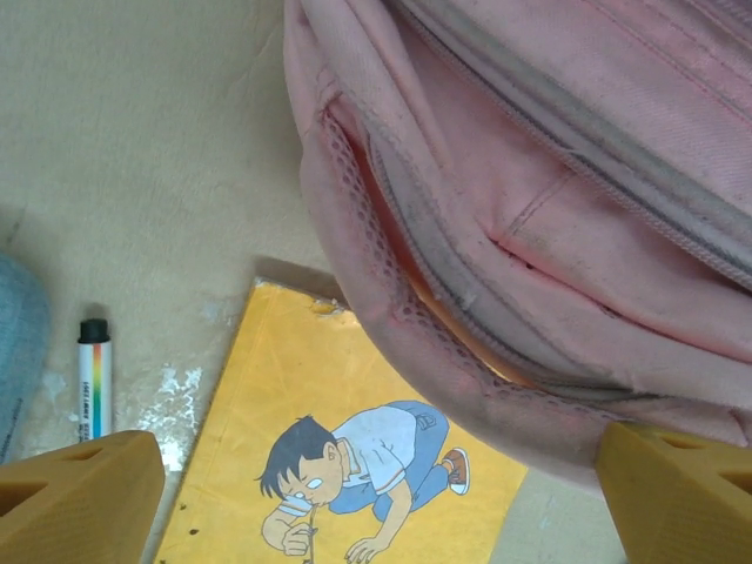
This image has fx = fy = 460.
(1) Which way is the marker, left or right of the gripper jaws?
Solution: left
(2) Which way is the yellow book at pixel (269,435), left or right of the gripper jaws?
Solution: left
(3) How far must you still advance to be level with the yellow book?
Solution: approx. 0.068 meters
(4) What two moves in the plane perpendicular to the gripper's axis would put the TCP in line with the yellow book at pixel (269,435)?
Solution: left 0.042 meters / down 0.065 meters
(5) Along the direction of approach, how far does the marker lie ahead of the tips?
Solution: approx. 0.065 meters
